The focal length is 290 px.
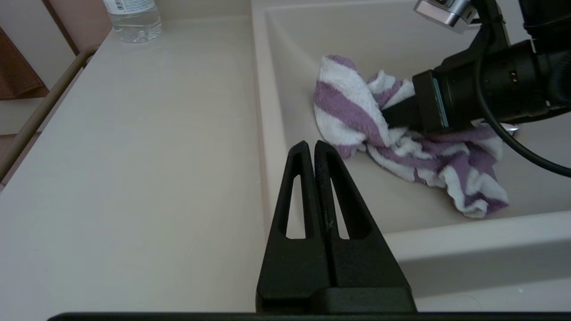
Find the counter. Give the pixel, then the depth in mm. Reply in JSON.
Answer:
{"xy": [134, 134], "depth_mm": 294}

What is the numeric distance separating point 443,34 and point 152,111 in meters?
0.38

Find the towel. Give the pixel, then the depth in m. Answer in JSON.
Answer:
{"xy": [352, 107], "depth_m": 0.293}

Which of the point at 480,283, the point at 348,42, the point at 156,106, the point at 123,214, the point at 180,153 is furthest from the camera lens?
the point at 348,42

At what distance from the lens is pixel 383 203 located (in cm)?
28.2

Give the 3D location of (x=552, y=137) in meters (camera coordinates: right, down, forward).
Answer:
(0.320, -0.033, 0.343)

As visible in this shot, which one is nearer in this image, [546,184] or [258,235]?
[258,235]

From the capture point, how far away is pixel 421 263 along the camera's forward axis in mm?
151

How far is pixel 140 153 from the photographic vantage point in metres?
0.28

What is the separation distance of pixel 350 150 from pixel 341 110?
44mm

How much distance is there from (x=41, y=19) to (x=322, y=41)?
18.44 inches

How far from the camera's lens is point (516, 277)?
7.42 inches

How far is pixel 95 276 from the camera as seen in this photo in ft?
0.65

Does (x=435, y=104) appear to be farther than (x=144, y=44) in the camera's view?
No

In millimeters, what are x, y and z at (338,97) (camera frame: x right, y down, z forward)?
(55, -70, 300)

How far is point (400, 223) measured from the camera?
26.7cm

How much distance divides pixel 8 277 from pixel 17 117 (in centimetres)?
59.0

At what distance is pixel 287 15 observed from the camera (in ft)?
1.21

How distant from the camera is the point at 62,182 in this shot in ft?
0.83
